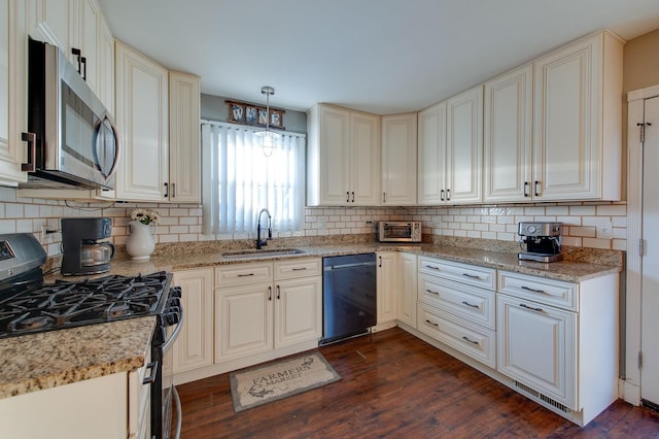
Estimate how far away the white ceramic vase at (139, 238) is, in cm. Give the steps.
Edges: (138, 221), (138, 261)
Physical size ≈ 31.3 cm
Size in the image = 261 - 221 = 40 px
Focal length ≈ 290 px
Distance from the camera = focal length × physical size / size in the image = 290 × 31.3 / 40 = 226.9 cm
